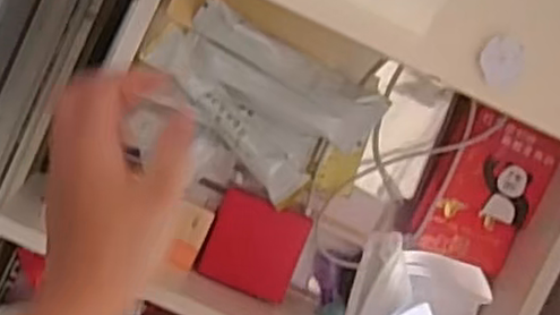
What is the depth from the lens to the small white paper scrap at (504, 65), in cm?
51.9
